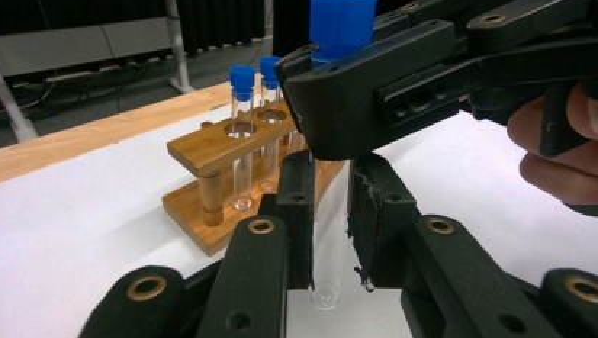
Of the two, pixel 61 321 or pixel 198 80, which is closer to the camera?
pixel 61 321

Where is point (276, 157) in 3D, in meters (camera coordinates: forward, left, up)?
(0.260, 0.018, 0.010)

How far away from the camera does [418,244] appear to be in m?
0.07

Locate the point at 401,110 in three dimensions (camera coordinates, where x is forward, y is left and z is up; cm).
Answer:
(7.8, -2.6, 1.4)

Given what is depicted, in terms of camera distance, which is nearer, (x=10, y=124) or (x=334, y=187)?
(x=334, y=187)

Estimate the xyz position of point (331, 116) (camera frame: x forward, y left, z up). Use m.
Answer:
(0.077, -0.008, 0.013)

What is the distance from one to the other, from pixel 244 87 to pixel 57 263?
182 millimetres

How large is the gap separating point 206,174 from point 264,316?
0.15 meters

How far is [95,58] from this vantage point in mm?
1451

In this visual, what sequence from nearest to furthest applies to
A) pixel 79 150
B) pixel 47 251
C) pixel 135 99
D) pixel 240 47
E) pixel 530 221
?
pixel 47 251, pixel 530 221, pixel 79 150, pixel 135 99, pixel 240 47

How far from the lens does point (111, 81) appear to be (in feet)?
5.98

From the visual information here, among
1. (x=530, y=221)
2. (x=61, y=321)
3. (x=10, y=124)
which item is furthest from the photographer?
(x=10, y=124)

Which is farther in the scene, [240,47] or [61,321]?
[240,47]

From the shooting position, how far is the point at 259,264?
58 mm

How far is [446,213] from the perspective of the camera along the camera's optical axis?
11.42 inches

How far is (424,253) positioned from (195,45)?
242.6 cm

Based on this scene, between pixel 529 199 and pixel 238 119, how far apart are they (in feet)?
0.98

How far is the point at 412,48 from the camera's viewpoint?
7.3cm

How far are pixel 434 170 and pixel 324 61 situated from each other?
0.30 m

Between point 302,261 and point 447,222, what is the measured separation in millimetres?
36

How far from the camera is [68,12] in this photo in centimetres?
153.4

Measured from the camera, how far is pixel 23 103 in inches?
60.78

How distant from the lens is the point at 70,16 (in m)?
1.54
